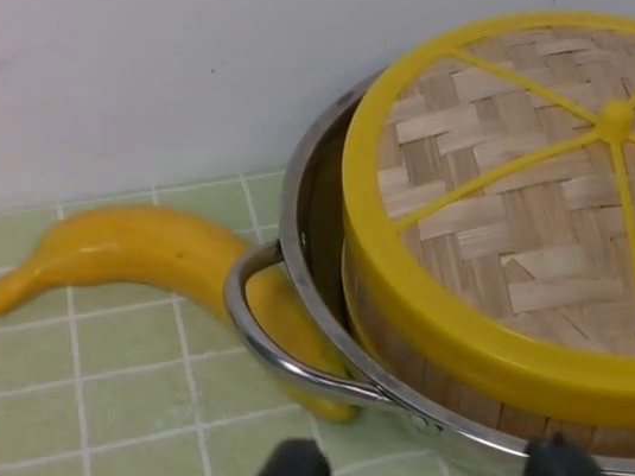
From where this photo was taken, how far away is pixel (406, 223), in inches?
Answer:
about 16.7 inches
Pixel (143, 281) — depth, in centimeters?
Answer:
about 51.9 centimeters
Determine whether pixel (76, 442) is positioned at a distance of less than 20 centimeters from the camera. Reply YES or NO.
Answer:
NO
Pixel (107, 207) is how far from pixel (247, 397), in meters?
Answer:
about 0.119 meters
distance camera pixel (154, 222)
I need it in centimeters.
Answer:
about 51.0 centimeters
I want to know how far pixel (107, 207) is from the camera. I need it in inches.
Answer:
about 20.6 inches
